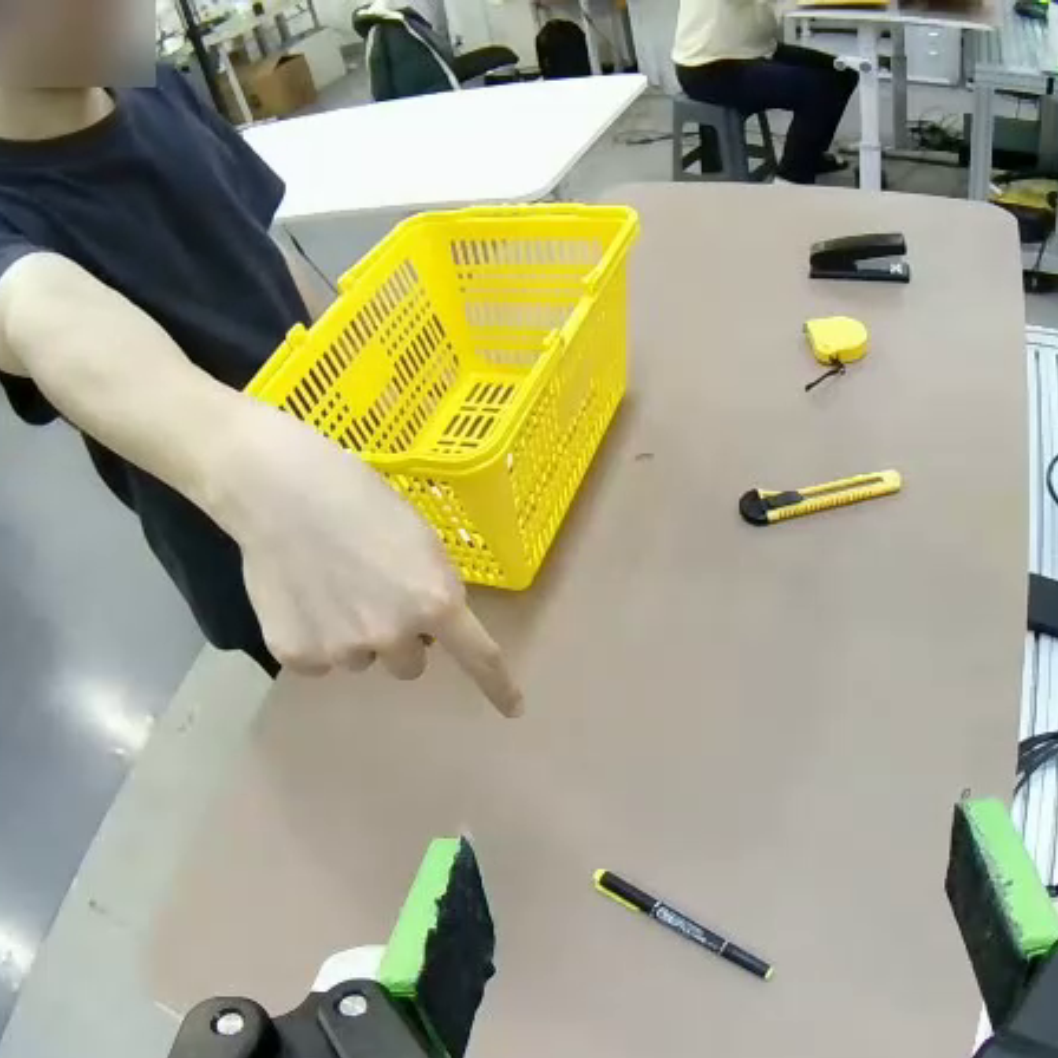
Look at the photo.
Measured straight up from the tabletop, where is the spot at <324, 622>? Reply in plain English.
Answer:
The spot at <324, 622> is 0.276 m above the tabletop.
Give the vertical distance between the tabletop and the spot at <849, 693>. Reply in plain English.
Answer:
The spot at <849, 693> is 0.000 m above the tabletop.
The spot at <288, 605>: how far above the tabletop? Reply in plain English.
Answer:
Measured up from the tabletop, the spot at <288, 605> is at 0.285 m.
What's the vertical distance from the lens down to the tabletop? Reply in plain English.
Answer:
The camera is 0.549 m above the tabletop.
